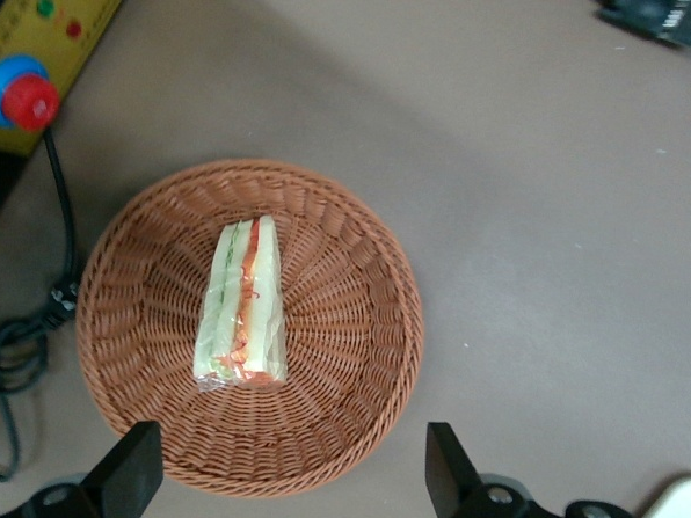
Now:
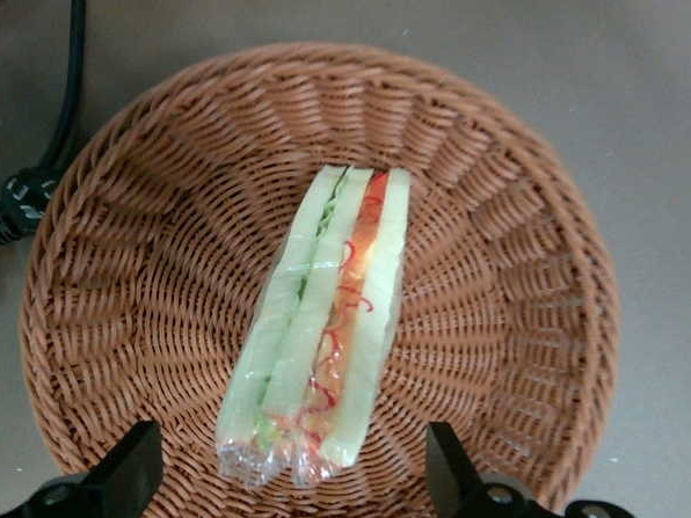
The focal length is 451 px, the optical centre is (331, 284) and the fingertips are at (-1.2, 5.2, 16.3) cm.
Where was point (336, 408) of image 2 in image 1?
[246, 346]
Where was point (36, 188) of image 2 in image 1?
[67, 290]
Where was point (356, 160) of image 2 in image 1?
[244, 216]
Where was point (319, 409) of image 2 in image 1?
[238, 349]
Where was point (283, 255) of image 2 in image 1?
[210, 283]
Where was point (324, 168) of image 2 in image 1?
[224, 228]
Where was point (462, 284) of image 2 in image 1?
[328, 267]
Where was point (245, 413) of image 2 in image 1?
[204, 360]
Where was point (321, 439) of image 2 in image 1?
[243, 362]
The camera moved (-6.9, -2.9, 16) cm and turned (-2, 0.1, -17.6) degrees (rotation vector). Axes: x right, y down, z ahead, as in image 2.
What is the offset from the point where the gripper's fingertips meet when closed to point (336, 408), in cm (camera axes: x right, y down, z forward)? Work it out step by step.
Same point in image 1: (246, 346)
Lens distortion: small
With the camera's turn undone = (246, 346) rotated by (2, -0.1, 17.6) degrees = (233, 302)
Parallax in y = 302 - 408 = -106 px
Pixels from centre = 302 - 284 = 18 px
Depth = (focal length × move down - pixels from centre × move ahead) / parallax = (451 × (-2.9) - 18 × 16) / (-106) = (-1307.9 - 288) / (-106) = -1595.9 / (-106) = 15.1 cm
Right of the camera = (x - centre x) × depth / focal length = (336 - 331) × 15.1 / 451 = 0.2 cm
Down from the camera = (y - centre y) × depth / focal length = (408 - 284) × 15.1 / 451 = 4.2 cm
Offset = (right, down, depth) - fingertips = (0.2, 4.2, 15.1) - (-1.2, 5.2, 16.3) = (1.4, -1.0, -1.2) cm
Would the fingertips close on that exact spot? maybe
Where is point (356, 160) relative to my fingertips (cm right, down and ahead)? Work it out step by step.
Same point in image 1: (244, 216)
Lens distortion: small
With the camera's turn undone = (244, 216) rotated by (2, -0.1, 17.6) degrees = (270, 177)
Parallax in x = 270 - 356 = -86 px
Pixels from centre = 270 - 331 = -61 px
Depth = (focal length × move right - pixels from centre × move ahead) / parallax = (451 × (-6.9) - (-61) × 16) / (-86) = (-3111.9 - (-976)) / (-86) = -2135.9 / (-86) = 24.8 cm
Right of the camera = (x - centre x) × depth / focal length = (356 - 331) × 24.8 / 451 = 1.4 cm
Down from the camera = (y - centre y) × depth / focal length = (160 - 284) × 24.8 / 451 = -6.8 cm
Offset = (right, down, depth) - fingertips = (1.4, -6.8, 24.8) - (-1.2, 5.2, 16.3) = (2.6, -12.0, 8.5) cm
Would the fingertips close on that exact spot? no
